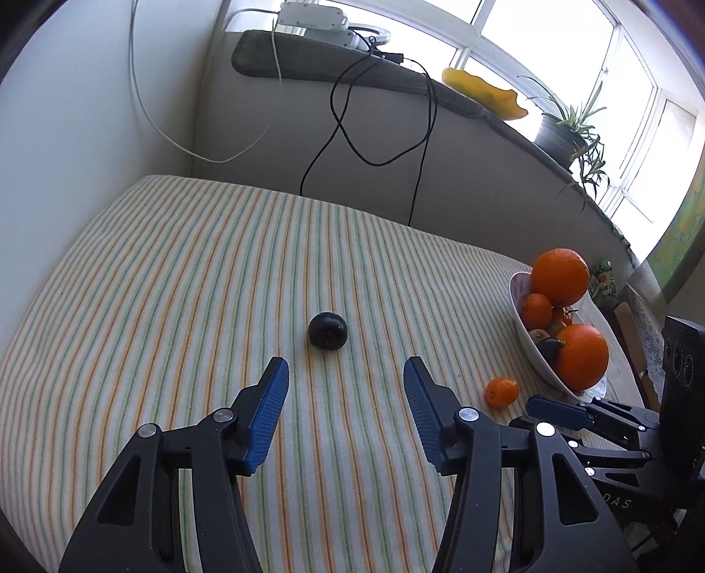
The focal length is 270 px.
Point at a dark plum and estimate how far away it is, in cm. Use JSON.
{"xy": [327, 329], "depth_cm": 15.6}
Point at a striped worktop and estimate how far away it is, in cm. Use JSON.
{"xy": [176, 282], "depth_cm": 15.5}
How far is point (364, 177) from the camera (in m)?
0.446
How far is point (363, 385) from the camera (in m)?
0.154
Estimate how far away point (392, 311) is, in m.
0.202
